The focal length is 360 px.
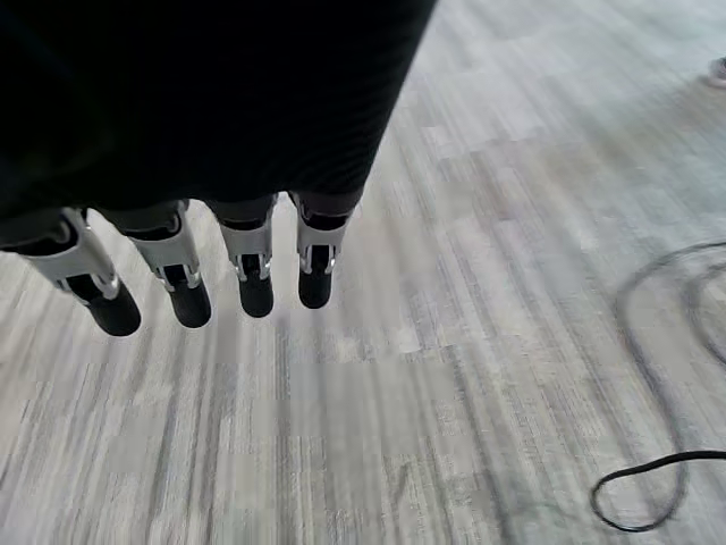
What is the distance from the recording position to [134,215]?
76 millimetres

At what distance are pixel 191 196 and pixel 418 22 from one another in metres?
0.044

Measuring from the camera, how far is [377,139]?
6.4 centimetres

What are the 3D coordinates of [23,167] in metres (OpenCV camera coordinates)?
(-0.045, -0.017, 0.050)

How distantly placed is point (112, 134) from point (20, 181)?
1.7cm

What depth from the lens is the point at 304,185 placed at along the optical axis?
0.220 ft

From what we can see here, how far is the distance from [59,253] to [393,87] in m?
0.109

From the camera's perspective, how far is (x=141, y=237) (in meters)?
0.092

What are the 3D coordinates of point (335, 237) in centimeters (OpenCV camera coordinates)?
(-0.3, -1.7, 11.4)

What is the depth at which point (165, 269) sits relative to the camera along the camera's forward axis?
12.3 centimetres

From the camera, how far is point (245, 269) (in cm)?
15.0

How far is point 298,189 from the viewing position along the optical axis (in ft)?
0.224

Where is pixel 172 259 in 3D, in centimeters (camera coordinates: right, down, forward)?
(-5.3, -0.9, 11.0)

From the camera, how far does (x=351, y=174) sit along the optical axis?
0.069 m

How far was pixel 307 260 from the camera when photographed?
0.404 ft

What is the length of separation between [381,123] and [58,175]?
0.163 ft
